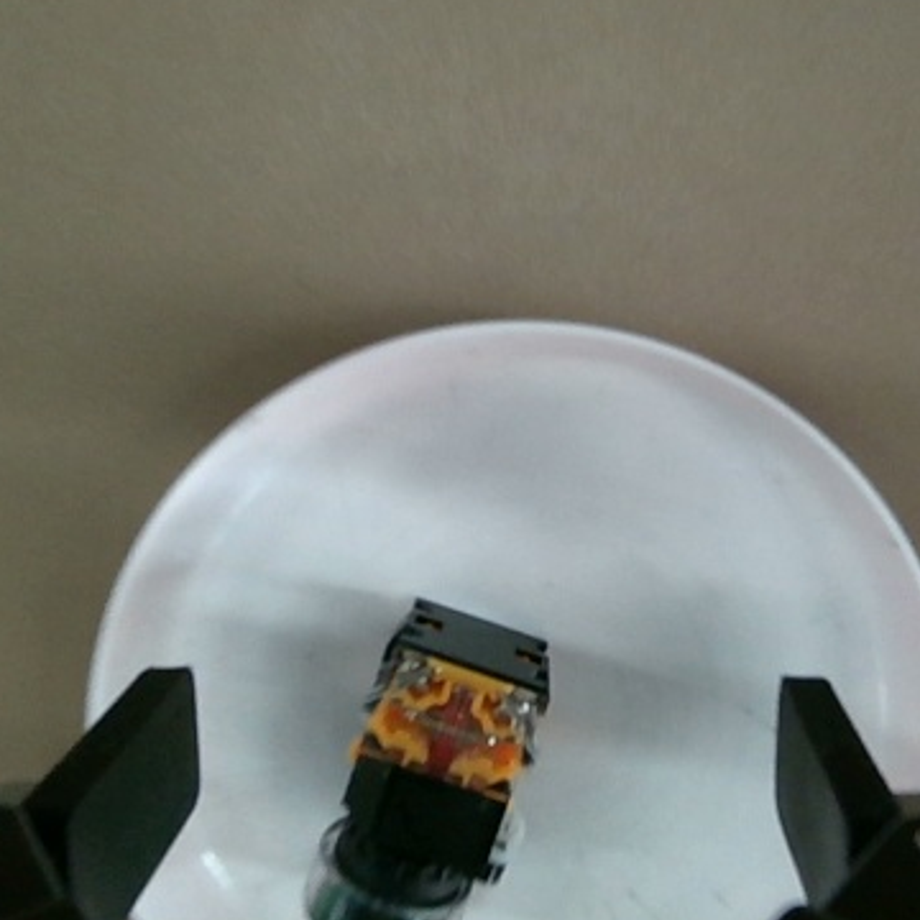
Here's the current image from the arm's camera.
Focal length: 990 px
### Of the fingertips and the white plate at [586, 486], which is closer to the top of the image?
the white plate at [586, 486]

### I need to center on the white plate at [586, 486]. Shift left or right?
right

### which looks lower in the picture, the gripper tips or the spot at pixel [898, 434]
the gripper tips

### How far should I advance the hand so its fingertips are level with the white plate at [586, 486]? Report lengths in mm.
53 millimeters

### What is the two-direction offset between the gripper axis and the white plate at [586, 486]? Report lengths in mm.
right: 17 millimeters and up: 22 millimeters

